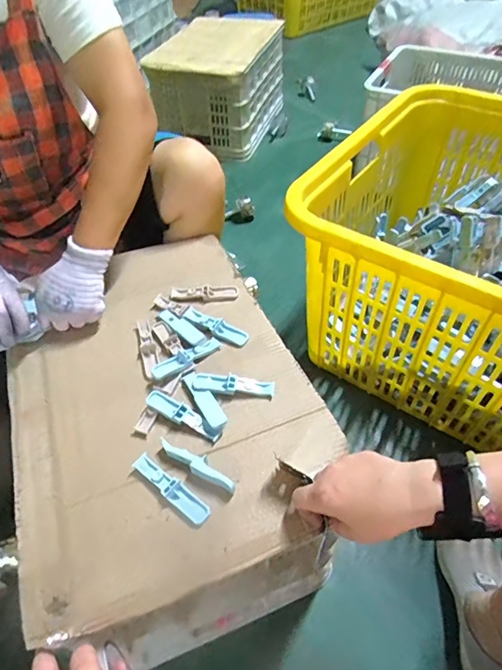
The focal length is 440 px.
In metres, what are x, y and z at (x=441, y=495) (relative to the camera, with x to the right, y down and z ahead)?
(0.146, 0.123, 0.337)

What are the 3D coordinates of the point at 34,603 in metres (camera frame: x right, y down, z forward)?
(-0.199, 0.247, 0.404)

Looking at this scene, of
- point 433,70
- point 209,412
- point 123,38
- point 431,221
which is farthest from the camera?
point 433,70

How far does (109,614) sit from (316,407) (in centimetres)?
29.7

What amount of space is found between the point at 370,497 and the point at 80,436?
1.113ft

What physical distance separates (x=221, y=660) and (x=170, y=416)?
384 millimetres

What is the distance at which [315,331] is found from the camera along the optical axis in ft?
2.916

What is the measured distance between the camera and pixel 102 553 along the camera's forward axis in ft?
1.404

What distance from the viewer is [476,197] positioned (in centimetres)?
95.2

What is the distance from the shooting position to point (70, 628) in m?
0.391

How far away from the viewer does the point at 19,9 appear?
0.552 metres

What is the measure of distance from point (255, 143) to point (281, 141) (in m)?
0.169

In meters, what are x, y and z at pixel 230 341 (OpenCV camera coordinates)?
(-0.027, 0.008, 0.600)

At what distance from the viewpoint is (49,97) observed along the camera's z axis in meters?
0.616

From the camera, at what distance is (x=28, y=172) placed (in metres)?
0.681

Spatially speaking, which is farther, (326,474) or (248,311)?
(248,311)

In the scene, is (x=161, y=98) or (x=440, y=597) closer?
(x=440, y=597)

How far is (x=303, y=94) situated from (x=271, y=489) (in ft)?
7.120

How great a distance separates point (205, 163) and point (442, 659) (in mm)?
827

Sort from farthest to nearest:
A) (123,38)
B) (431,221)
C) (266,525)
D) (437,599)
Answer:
(431,221) → (437,599) → (123,38) → (266,525)

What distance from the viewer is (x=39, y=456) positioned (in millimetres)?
504

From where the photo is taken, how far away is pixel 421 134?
3.554ft

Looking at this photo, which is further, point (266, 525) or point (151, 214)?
point (151, 214)
